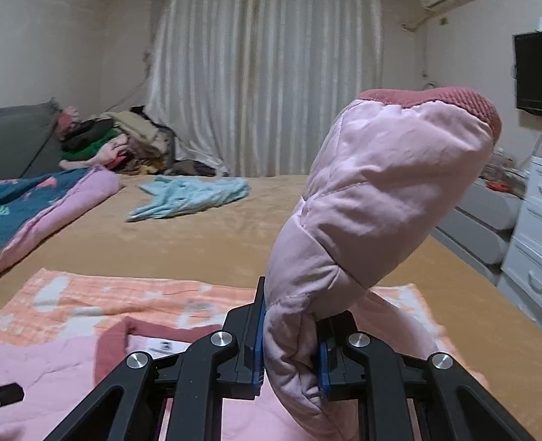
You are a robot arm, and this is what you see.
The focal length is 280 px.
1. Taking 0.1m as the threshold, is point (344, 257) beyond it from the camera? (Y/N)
N
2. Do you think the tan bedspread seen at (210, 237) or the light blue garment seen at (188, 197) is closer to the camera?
The tan bedspread is closer to the camera.
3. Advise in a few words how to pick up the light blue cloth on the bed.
Pinch a raised fold and lift gently.
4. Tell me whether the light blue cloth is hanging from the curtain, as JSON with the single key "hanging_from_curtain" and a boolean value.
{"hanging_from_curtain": false}
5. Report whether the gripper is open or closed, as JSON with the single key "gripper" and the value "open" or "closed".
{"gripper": "closed"}
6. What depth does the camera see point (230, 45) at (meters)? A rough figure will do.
It's about 2.2m away.
